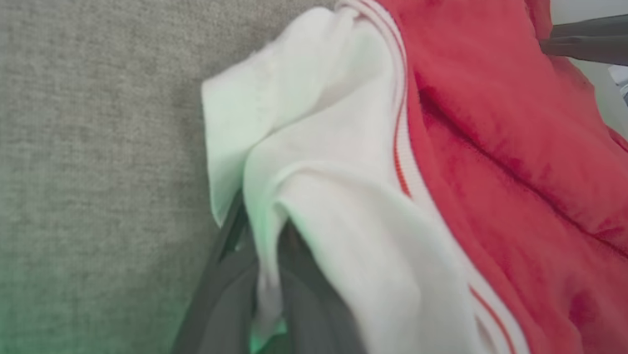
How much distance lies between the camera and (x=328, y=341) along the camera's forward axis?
6.5 cm

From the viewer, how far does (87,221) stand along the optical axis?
76 mm

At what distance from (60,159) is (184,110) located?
0.029 meters

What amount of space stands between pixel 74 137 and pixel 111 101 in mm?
11

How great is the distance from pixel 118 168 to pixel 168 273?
0.95 inches

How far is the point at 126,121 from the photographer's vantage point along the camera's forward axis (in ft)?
0.272

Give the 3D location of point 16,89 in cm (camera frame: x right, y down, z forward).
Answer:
(-5.7, -1.6, 7.1)

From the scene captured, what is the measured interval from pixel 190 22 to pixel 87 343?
74 mm

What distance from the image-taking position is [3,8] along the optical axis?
0.234 ft

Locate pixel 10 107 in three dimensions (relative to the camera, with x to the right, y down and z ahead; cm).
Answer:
(-5.7, -1.3, 7.0)

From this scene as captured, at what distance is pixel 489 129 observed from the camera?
0.179 meters

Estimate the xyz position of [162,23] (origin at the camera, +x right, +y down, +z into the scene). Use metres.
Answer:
(-0.037, -0.037, 0.093)

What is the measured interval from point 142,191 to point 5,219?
0.082ft

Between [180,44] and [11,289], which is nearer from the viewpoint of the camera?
[11,289]

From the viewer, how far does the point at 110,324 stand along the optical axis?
0.077 meters

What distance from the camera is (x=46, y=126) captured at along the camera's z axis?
73mm

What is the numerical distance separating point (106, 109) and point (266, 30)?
0.053 meters

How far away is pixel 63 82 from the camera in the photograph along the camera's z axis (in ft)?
0.250

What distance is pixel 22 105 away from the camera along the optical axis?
71mm
